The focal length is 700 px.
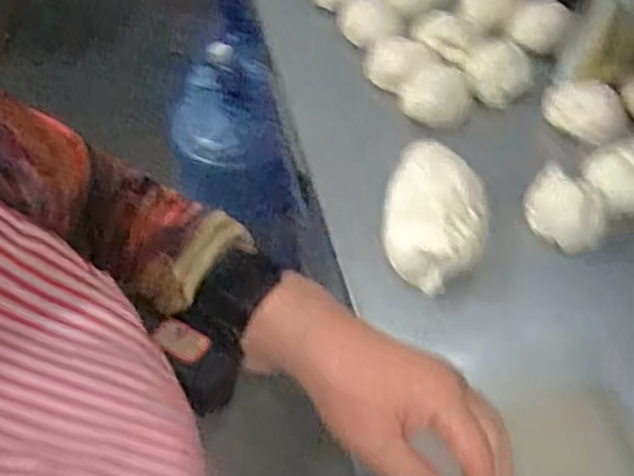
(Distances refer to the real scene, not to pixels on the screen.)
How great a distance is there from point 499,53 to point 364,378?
1.665 feet

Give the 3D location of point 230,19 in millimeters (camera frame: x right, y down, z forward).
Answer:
(-184, -468, 1516)

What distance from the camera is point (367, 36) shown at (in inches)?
31.39

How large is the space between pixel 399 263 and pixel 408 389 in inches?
10.58

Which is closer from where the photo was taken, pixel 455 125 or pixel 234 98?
pixel 455 125

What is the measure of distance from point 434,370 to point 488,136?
416mm

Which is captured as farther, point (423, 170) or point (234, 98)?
point (234, 98)

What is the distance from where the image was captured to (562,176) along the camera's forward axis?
2.075ft

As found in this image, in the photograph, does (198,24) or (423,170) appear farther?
(198,24)

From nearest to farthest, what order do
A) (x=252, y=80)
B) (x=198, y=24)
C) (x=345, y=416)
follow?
(x=345, y=416)
(x=252, y=80)
(x=198, y=24)

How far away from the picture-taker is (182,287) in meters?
0.383

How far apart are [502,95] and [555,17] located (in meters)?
0.120

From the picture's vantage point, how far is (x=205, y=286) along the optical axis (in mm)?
386

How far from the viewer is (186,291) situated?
0.383m

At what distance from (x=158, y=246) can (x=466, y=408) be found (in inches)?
7.37

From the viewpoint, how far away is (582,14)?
735 millimetres

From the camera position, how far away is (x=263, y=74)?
1.277m

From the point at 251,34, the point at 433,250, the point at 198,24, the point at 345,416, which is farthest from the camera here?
the point at 198,24

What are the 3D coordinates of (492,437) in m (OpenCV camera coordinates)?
(0.092, 0.104, 0.363)

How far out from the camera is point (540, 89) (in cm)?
72.2

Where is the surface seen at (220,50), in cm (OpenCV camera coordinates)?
(-17.5, -34.1, 128.7)

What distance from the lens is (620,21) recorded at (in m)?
0.700

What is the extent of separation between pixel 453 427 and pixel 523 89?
0.470 meters
